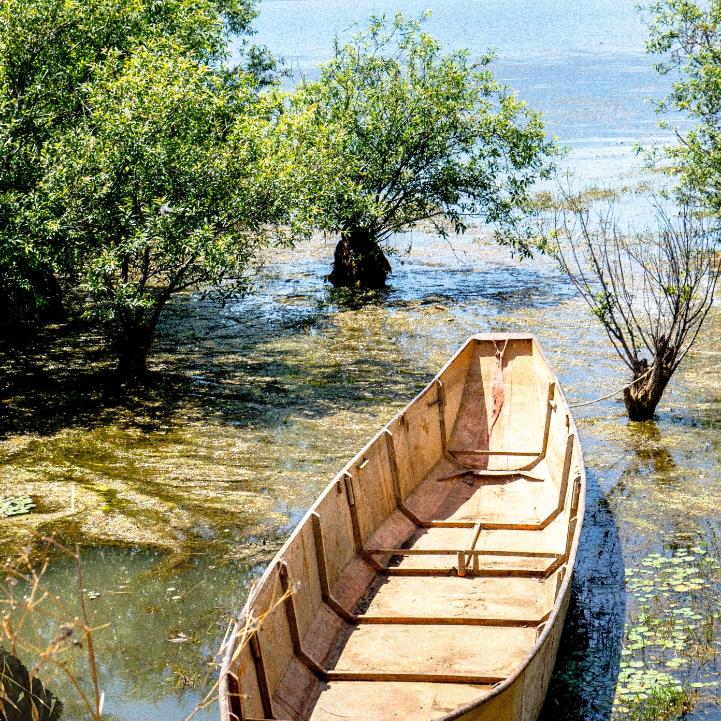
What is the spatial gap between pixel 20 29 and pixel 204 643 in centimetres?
939

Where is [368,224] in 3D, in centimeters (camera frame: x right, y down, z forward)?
(15, -257, 1939)

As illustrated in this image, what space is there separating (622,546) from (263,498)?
3740mm

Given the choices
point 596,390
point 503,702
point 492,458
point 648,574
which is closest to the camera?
point 503,702

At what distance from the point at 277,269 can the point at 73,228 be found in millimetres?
9041

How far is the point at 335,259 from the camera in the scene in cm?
2030

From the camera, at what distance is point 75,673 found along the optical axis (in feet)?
26.3

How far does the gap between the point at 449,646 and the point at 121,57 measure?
11420mm

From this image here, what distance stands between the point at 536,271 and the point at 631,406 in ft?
28.4

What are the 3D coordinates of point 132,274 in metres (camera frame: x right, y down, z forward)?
(-3.33, -1.26, 15.21)

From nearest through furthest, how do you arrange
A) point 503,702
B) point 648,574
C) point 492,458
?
1. point 503,702
2. point 648,574
3. point 492,458

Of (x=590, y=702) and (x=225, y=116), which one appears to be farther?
(x=225, y=116)

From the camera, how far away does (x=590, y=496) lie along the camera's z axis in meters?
11.0

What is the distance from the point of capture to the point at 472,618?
778 cm

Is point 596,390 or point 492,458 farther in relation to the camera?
point 596,390

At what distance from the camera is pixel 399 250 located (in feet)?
78.1

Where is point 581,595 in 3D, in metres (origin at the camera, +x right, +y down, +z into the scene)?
(1.90, 2.02, 8.85)

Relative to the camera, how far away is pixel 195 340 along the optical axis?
55.6 feet

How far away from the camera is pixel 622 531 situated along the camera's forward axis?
33.1 ft

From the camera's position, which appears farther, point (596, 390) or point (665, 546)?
point (596, 390)

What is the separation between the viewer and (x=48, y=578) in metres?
9.51

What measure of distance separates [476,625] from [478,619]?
58mm

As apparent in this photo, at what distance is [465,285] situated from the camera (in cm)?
2030
